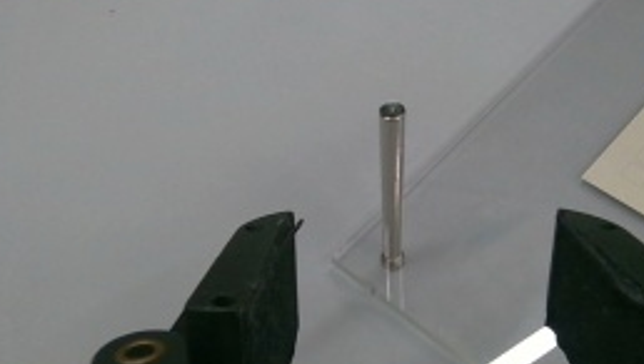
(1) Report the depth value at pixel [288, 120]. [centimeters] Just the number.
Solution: 22.8
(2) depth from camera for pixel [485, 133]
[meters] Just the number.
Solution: 0.211
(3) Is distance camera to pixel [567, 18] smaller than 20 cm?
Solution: no
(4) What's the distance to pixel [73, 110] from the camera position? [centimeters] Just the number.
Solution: 24.7
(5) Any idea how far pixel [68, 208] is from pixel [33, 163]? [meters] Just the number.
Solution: 0.032
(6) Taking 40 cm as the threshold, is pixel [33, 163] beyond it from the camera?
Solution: no
